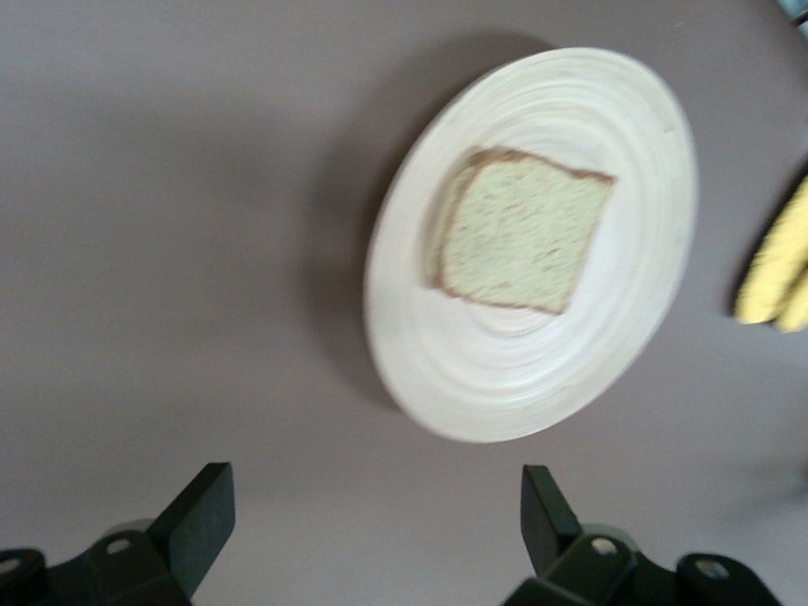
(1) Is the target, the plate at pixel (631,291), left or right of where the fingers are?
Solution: From the hand's current position, the plate at pixel (631,291) is to the right.
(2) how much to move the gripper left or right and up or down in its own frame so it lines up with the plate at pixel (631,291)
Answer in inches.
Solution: In the gripper frame, pointing the fingers straight at the plate at pixel (631,291) calls for a shift of 8.5in right and 2.1in up.
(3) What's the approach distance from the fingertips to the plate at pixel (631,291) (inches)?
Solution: Along the tool axis, the plate at pixel (631,291) sits beyond the tool tip by 11.5in.
